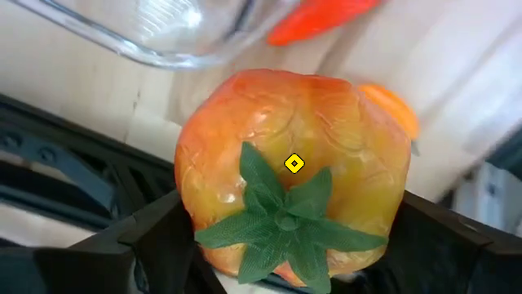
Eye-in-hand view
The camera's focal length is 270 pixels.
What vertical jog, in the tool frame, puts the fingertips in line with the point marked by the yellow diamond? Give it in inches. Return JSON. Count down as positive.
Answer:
{"down_in": -1.1}
